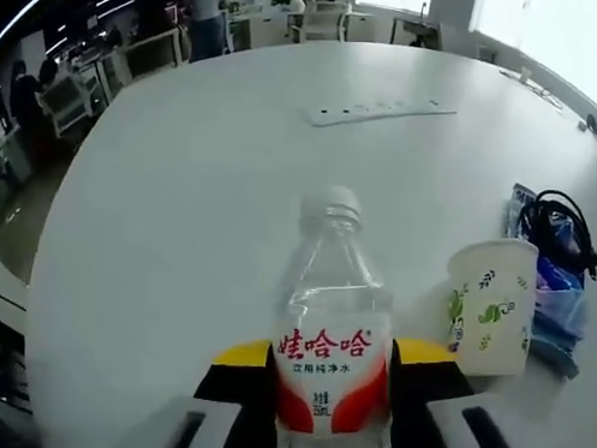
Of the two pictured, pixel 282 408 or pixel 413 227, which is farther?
pixel 413 227

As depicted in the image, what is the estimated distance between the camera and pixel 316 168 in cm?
26.1

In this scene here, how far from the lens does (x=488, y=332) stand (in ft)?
0.320

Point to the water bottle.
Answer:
[330,341]

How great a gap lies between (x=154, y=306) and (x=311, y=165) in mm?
205

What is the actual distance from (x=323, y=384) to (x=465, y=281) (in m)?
0.109

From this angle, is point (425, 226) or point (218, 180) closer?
point (425, 226)

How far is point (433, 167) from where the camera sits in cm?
26.2

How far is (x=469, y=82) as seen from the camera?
0.536 m

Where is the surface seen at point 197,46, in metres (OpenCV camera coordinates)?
(-1.043, -1.695, 1.863)

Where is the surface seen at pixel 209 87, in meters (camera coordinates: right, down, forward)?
(-0.197, -0.287, 0.458)

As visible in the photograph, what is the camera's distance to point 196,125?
13.57 inches

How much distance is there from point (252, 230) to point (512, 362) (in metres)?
0.211

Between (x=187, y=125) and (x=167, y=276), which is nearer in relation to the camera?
(x=167, y=276)

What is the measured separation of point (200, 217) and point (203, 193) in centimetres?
3.2

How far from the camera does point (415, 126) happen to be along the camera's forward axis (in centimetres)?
32.3

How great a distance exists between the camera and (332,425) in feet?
0.209

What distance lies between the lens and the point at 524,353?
8.3cm
